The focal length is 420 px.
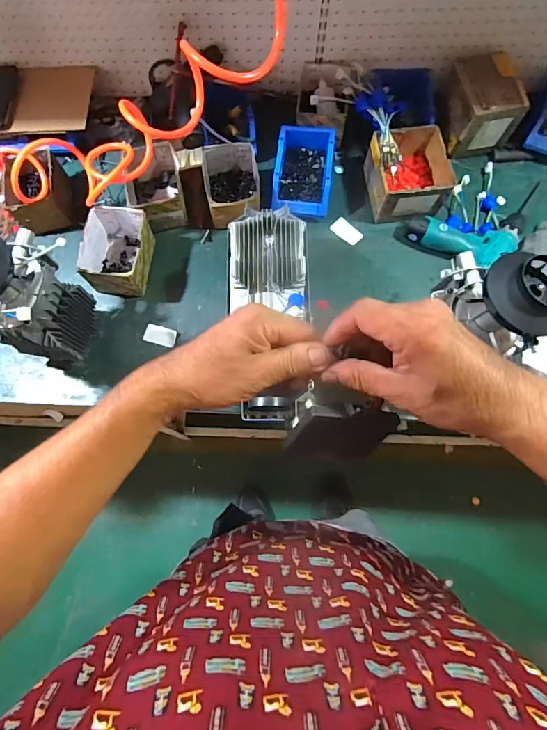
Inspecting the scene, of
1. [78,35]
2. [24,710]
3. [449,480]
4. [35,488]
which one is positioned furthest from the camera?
[449,480]

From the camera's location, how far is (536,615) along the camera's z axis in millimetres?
1337

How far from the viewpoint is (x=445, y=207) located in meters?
0.90

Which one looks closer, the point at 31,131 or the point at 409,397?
the point at 409,397

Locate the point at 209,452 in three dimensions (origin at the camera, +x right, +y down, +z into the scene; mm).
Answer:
(-223, 291, 1454)

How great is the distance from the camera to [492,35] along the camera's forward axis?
0.83 m

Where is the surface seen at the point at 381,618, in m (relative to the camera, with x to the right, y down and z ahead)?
(0.071, 0.167, 0.302)

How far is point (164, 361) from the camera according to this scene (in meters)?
0.32

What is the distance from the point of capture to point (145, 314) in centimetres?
84.9

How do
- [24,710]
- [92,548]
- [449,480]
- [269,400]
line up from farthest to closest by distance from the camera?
[449,480] > [92,548] > [269,400] > [24,710]

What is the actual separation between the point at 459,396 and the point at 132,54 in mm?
999

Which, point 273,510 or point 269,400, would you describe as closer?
point 269,400

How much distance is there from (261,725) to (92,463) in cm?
18.7

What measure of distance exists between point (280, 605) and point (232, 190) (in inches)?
32.19

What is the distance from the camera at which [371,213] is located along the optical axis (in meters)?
0.89

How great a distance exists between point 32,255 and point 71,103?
0.46 m

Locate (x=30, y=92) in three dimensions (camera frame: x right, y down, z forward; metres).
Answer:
(-0.538, -0.604, 0.847)

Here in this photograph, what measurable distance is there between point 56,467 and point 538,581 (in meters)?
1.51

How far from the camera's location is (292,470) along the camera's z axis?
55.59 inches

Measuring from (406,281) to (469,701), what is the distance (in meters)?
0.74

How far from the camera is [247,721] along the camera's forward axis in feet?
0.67

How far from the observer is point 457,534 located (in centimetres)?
146.8
